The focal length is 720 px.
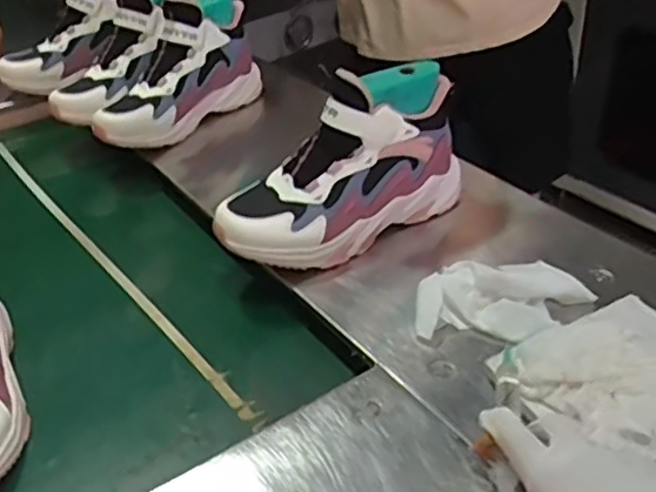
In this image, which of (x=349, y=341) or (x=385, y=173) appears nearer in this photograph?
(x=349, y=341)

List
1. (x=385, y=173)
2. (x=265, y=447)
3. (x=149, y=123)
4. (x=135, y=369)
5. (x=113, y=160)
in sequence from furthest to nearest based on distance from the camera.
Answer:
(x=113, y=160), (x=149, y=123), (x=385, y=173), (x=135, y=369), (x=265, y=447)

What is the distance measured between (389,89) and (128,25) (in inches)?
18.26

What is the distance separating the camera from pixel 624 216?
210.7cm

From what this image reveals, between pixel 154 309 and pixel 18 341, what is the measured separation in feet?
0.44

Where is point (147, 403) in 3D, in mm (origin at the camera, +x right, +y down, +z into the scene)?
(-158, 138, 622)

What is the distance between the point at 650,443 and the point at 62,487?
0.43 meters

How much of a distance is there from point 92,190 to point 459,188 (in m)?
0.54

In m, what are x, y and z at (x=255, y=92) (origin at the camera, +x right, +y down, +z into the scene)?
(-0.107, -0.227, 1.050)

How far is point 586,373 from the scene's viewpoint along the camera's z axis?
543 millimetres

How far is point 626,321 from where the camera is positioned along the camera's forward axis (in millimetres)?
590

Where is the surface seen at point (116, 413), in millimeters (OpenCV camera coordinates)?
(-182, 145, 614)

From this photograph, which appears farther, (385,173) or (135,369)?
(385,173)

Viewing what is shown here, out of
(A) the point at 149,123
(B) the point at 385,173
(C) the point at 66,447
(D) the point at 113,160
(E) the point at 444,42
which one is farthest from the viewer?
(E) the point at 444,42

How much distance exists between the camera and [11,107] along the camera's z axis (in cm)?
110.7

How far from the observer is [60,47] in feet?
3.50

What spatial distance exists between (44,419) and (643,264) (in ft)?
1.82

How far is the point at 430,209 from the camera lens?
78.3 centimetres

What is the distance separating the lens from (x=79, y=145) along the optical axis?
1.04 m

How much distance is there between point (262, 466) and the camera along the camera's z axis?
517mm

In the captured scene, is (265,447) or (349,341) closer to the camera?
(265,447)

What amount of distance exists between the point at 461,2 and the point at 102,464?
872 millimetres

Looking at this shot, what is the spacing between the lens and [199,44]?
935 mm
